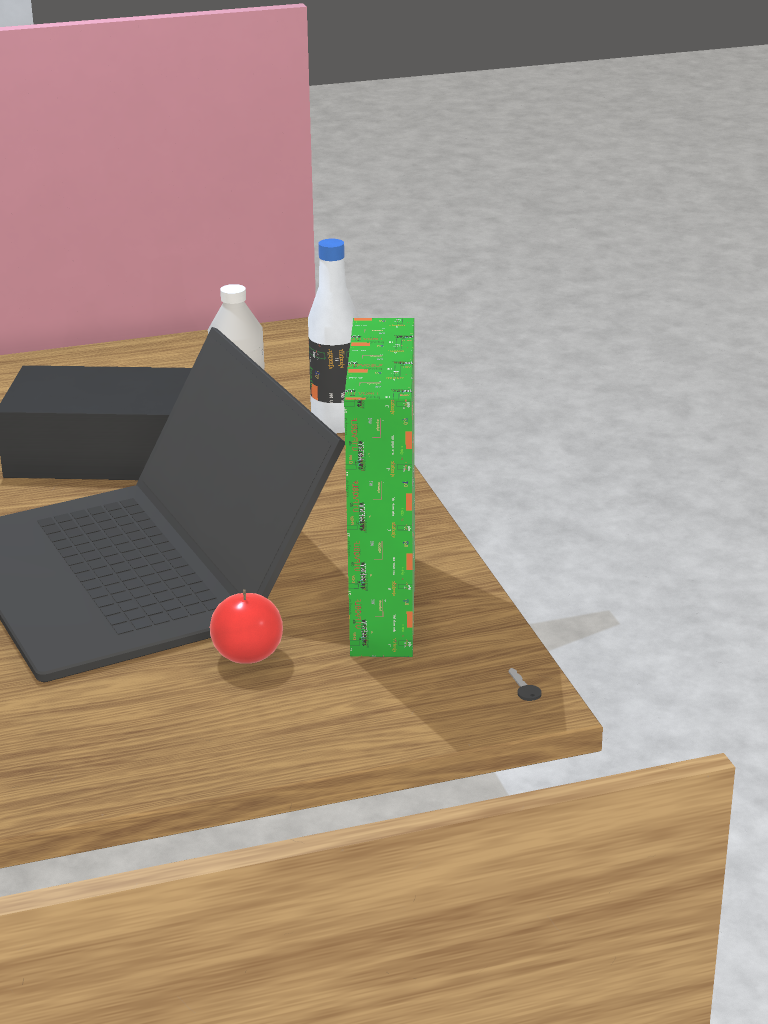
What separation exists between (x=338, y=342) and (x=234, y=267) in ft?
1.236

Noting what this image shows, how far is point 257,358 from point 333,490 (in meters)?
0.214

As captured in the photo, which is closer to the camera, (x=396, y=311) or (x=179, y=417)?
(x=179, y=417)

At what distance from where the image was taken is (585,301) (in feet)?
14.615

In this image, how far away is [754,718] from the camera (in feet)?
9.403

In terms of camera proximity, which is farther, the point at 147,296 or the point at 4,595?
the point at 147,296

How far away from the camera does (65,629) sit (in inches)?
69.39

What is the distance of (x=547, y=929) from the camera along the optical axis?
4.634ft

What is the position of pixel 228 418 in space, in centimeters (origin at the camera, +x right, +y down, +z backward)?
(-16.5, -9.9, -191.2)

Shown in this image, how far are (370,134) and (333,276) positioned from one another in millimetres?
3765

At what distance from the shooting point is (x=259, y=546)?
179.7cm

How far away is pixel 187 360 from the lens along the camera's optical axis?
93.48 inches

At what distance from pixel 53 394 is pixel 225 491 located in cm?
31.7

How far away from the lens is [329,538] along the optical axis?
1.943 metres

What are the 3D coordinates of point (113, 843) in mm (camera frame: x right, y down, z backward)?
(-230, 282, -1529)

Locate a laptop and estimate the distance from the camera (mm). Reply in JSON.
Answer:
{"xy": [169, 526], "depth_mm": 1946}

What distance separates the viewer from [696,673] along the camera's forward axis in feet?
9.784

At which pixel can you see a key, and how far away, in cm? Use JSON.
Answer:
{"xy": [524, 688], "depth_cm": 167.9}

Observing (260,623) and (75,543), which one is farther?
(75,543)
